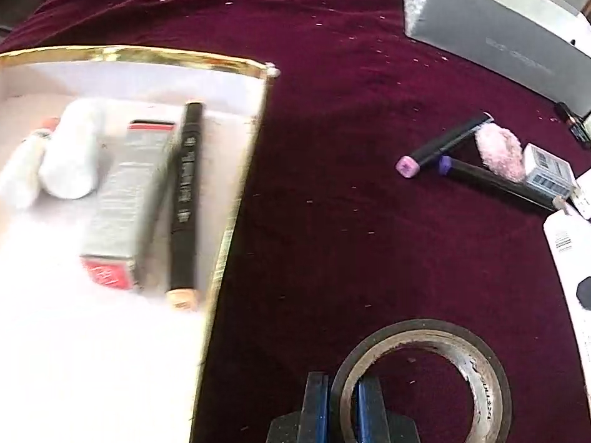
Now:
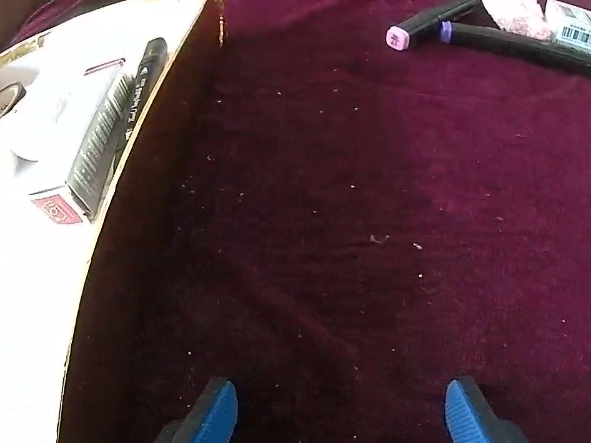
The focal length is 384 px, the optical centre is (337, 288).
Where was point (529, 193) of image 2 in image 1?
[490, 323]
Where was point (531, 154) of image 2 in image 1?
[495, 290]
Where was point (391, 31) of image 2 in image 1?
[404, 160]
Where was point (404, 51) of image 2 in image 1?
[410, 179]
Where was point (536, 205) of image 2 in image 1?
[494, 333]
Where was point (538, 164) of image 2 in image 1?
[499, 298]
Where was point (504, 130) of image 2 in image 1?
[478, 267]
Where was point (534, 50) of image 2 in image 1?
[510, 193]
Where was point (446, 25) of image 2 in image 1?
[446, 159]
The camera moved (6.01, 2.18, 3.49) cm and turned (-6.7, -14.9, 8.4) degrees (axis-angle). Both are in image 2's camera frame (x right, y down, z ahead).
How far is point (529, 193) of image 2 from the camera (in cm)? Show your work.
Same point in image 1: (490, 323)
Lens distortion: too large to triangulate
Depth ≈ 15.2 cm
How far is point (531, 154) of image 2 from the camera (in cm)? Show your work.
Same point in image 1: (495, 290)
Lens distortion: too large to triangulate
Depth ≈ 16.1 cm
